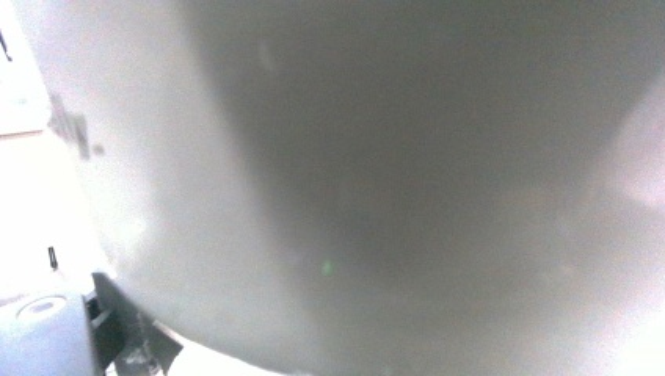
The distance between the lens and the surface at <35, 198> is 113.0 cm.
